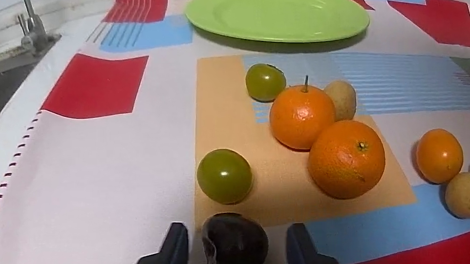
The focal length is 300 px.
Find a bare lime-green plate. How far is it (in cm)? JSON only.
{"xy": [260, 11], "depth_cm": 34.4}
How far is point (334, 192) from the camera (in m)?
0.146
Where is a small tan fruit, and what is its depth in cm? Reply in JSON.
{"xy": [464, 196], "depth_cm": 12.7}
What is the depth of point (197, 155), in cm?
18.2
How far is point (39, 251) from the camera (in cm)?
13.4
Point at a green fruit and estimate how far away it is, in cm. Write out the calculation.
Pixel: (225, 178)
Edge pixels: (204, 156), (245, 196)
Apparent span = √((245 − 204)² + (196 − 156)²) = 57 px
Physical span ≈ 2.8 cm
Distance from the camera = focal length × physical span ÷ apparent span = 300 × 2.8 ÷ 57 = 14.7 cm
